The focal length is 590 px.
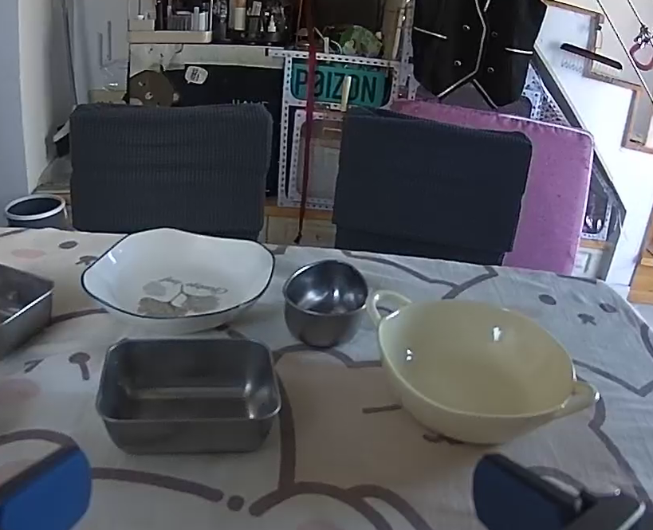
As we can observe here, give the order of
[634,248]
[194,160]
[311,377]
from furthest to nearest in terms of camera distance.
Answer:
[634,248] → [194,160] → [311,377]

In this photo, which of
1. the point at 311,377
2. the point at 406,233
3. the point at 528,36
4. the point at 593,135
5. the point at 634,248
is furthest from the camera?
the point at 634,248

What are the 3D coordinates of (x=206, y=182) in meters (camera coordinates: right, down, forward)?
(-0.226, -0.159, 1.113)

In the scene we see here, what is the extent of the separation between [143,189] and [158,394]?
27.63 inches

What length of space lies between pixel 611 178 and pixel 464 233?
1.365 m

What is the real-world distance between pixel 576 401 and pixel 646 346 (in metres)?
0.191

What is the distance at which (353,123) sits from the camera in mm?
1147

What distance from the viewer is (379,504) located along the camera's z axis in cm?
39.9

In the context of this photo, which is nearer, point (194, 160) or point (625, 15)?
point (194, 160)

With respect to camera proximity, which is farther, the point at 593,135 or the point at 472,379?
the point at 593,135

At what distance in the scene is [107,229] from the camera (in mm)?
1120

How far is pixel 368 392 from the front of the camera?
0.517 m

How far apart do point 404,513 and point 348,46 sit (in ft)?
6.282

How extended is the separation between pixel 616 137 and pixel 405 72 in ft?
2.932

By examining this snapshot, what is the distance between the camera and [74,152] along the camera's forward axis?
1049 millimetres

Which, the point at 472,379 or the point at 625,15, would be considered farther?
the point at 625,15

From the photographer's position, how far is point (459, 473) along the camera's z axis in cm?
43.4

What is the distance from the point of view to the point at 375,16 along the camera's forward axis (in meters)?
2.368

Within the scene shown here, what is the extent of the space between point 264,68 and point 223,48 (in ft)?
0.569

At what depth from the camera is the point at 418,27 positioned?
1939 mm

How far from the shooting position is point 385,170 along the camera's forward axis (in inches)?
46.35

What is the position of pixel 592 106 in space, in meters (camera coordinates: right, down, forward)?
(1.030, -0.627, 2.080)

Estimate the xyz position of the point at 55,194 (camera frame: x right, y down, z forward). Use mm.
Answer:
(-1090, -302, 2224)
